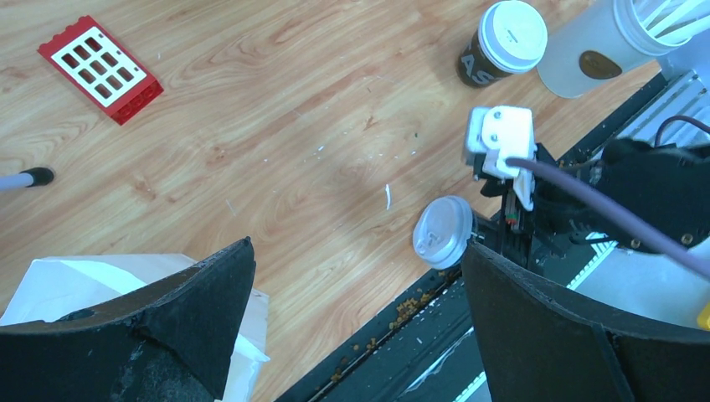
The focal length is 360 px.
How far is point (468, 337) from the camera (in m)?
0.478
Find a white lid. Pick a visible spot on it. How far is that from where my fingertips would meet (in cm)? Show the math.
Where the fingertips would meet: at (358, 247), depth ≈ 14.9 cm
White lid: at (445, 225), depth ≈ 42.3 cm
Forward = object depth - fingertip depth = 42.3 - 14.9 = 27.4 cm
Right of the fingertips ≈ 9.9 cm
Down from the fingertips ≈ 0.7 cm
Total distance = √(forward² + right² + down²) = √(27.4² + 9.9² + 0.7²) = 29.1 cm
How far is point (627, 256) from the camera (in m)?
0.558
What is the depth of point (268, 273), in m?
0.430
